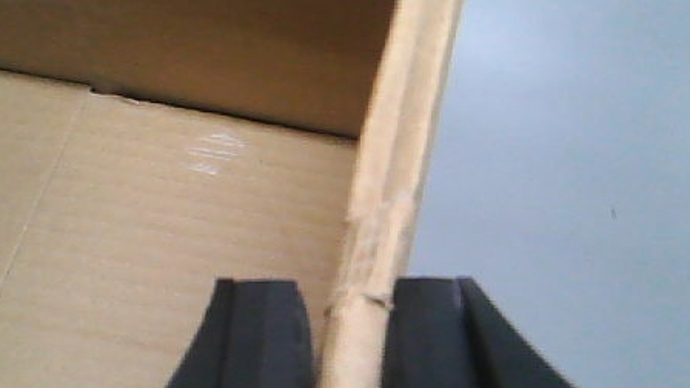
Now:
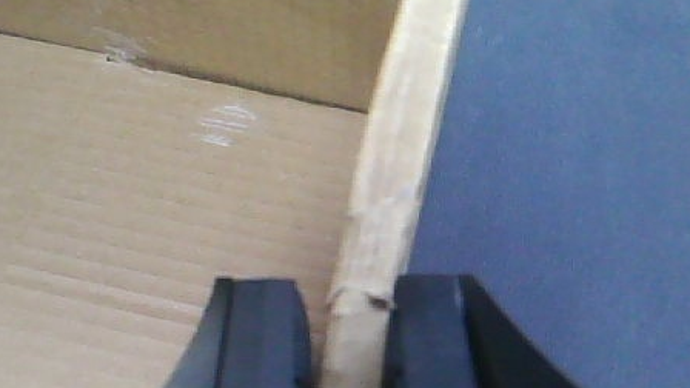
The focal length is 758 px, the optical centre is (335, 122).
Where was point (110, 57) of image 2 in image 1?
[94, 89]
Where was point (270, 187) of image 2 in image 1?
[255, 212]
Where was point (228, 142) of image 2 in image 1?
[216, 170]
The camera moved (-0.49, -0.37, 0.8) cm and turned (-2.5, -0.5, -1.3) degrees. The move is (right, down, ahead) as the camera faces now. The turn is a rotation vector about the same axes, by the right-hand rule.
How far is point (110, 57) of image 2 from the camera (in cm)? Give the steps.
Same point in image 1: (94, 89)
Lens distortion: small
Without the rotation = (94, 89) rotated by (2.5, 0.5, 1.3) degrees = (102, 51)
Shift in x = 102 - 110 = -8 px, too small to triangulate
Estimated depth ≈ 36.4 cm
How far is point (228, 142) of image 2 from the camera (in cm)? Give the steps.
Same point in image 1: (216, 170)
Lens distortion: small
Without the rotation = (216, 170) rotated by (2.5, 0.5, 1.3) degrees = (222, 134)
Shift in y = 134 - 142 = -8 px, too small to triangulate
Estimated depth ≈ 34.0 cm
